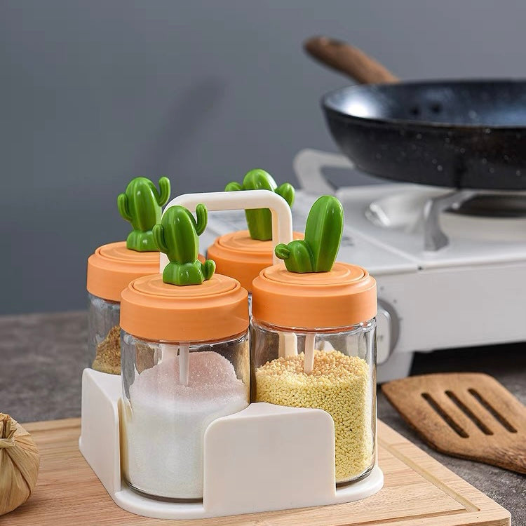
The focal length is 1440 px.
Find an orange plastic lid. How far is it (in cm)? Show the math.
Position in the image: (184, 309)
Endpoints: (120, 309), (247, 309)
Span in pixels = 247 − 120 = 127 px
Real span ≈ 7.0 cm
Depth = focal length × real span / span in pixels = 1440 × 7.0 / 127 = 79.4 cm
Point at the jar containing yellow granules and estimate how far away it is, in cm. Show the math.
Position in the image: (320, 339)
Endpoints: (312, 206), (346, 482)
Span in pixels = √((346 − 312)² + (482 − 206)²) = 278 px
Real span ≈ 16.0 cm
Depth = focal length × real span / span in pixels = 1440 × 16.0 / 278 = 82.9 cm
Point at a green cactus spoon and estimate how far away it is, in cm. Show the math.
Position in the image: (183, 245)
Endpoints: (177, 205), (189, 284)
Span in pixels = √((189 − 177)² + (284 − 205)²) = 80 px
Real span ≈ 4.5 cm
Depth = focal length × real span / span in pixels = 1440 × 4.5 / 80 = 81.0 cm
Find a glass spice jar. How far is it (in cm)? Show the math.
Position in the image: (179, 362)
Endpoints: (164, 497), (198, 205)
Span in pixels = √((198 − 164)² + (497 − 205)²) = 294 px
Real span ≈ 16.7 cm
Depth = focal length × real span / span in pixels = 1440 × 16.7 / 294 = 81.8 cm
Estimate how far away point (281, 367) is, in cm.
83.6
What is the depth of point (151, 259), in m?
0.887
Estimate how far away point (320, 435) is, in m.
0.828
